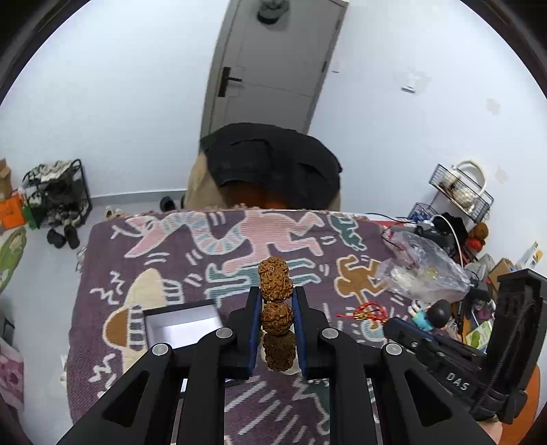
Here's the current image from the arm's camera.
1. distance camera the surface at [378, 339]
33.1 cm
2. Depth to the surface at [425, 125], please.
71.5 cm
3. Quick one: depth of the surface at [268, 343]?
11.2 cm
4. Which object has the greater depth, the surface at [316, 128] or the surface at [146, 260]?
The surface at [316, 128]
